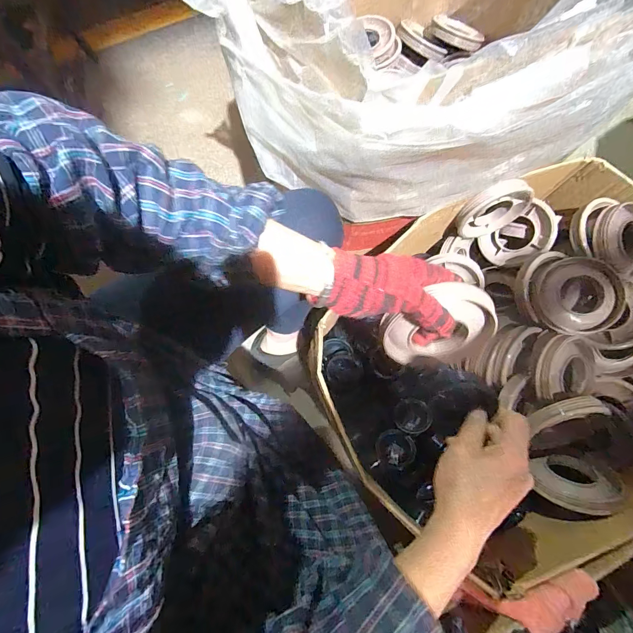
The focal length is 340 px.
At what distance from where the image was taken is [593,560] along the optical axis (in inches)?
16.43

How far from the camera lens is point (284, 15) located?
38.7 centimetres

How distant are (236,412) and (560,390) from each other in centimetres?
49.6

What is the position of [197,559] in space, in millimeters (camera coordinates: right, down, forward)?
(-119, 243, 339)

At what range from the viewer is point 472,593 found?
1.388 ft

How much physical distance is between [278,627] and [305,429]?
0.30 meters

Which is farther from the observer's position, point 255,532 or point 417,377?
point 417,377

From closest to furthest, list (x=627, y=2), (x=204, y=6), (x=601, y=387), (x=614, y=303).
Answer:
(x=627, y=2) < (x=204, y=6) < (x=614, y=303) < (x=601, y=387)

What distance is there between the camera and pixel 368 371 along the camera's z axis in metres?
0.66

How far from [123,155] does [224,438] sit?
0.988 ft

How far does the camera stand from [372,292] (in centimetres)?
31.5

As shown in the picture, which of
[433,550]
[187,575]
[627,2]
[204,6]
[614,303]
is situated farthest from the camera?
[614,303]

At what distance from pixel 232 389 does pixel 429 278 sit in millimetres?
289

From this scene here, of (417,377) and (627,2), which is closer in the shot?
(627,2)

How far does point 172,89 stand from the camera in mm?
1084

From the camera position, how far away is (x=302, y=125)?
1.343 ft

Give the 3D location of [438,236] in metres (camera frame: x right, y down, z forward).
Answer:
(0.229, -0.150, 0.638)

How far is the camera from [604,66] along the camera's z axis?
35.7cm

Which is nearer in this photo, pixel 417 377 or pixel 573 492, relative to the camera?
pixel 573 492

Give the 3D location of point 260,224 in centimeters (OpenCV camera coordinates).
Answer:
(-4.8, -7.9, 29.0)

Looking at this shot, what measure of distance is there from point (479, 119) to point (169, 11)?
1260 millimetres

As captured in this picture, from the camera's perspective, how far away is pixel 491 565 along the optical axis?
1.486 ft

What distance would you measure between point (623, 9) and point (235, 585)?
70.8 cm
